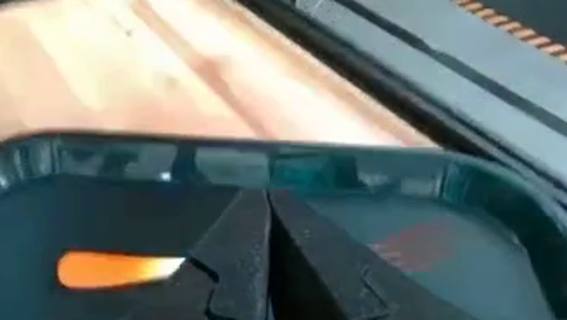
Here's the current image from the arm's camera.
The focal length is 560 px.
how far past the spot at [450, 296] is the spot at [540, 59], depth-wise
I'd say 188 cm.
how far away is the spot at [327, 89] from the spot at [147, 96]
roughly 14 cm
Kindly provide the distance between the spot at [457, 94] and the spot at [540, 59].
roughly 44 cm
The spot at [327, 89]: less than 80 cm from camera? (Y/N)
Y.
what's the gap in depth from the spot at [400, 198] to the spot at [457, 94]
Approximately 164 cm.
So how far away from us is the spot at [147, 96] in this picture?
It's roughly 41 cm from the lens.
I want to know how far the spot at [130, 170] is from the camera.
34 cm from the camera.
